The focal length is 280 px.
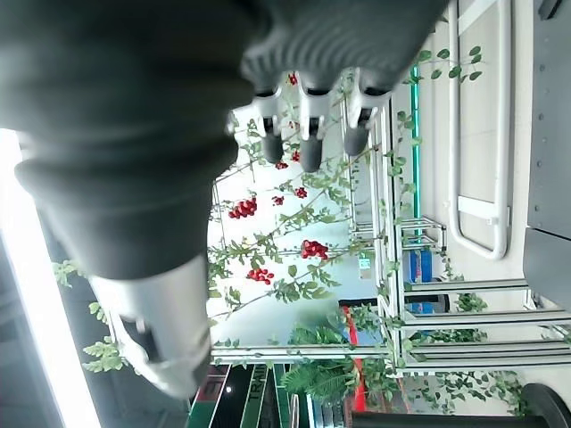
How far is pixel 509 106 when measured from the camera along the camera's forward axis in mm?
1236

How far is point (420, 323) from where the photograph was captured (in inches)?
29.96

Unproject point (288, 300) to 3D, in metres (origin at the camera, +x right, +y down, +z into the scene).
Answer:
(0.057, 0.253, 0.968)

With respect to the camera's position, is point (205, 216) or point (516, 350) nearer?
point (205, 216)

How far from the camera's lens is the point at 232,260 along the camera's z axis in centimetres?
91.2

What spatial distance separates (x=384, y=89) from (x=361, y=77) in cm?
1.1

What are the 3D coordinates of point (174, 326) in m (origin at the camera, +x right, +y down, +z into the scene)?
(-0.031, 0.032, 0.090)

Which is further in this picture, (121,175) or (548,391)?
(548,391)

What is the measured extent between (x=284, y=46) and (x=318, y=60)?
0.47 inches

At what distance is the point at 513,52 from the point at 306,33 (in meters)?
1.676

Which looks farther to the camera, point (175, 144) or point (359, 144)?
point (359, 144)

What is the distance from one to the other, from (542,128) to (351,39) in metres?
0.499

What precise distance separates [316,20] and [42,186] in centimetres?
7.6

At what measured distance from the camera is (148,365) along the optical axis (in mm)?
95

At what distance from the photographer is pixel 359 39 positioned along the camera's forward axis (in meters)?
0.077

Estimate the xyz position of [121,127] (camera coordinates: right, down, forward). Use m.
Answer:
(-0.030, -0.020, 0.056)

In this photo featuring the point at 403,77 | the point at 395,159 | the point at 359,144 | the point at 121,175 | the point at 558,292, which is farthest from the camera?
the point at 395,159

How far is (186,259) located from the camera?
8.2cm

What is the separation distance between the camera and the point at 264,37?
71 millimetres

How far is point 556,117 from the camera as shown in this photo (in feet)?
1.220

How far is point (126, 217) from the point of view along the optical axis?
67mm

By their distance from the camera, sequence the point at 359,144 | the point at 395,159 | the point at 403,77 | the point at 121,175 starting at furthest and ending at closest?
the point at 395,159
the point at 359,144
the point at 403,77
the point at 121,175

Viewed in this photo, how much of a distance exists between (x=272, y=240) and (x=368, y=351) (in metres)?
0.454
